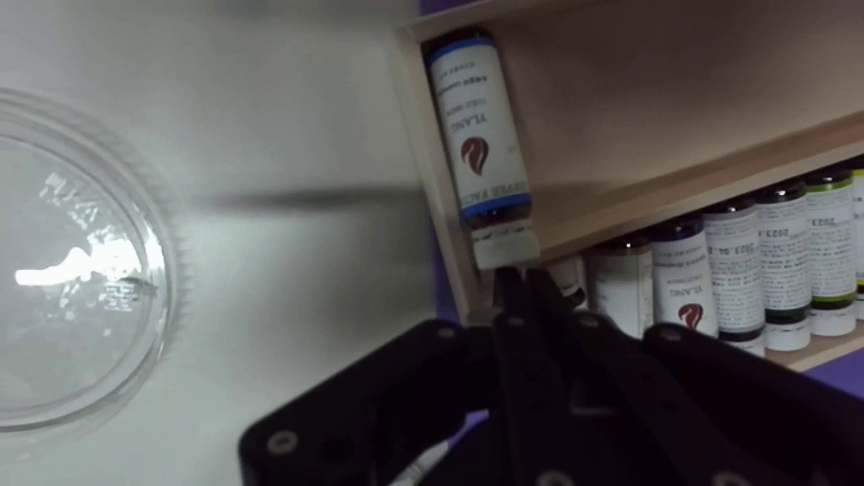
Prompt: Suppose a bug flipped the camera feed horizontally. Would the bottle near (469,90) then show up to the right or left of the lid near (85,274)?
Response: Left.

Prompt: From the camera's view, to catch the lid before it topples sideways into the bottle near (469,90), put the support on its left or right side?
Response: Right.

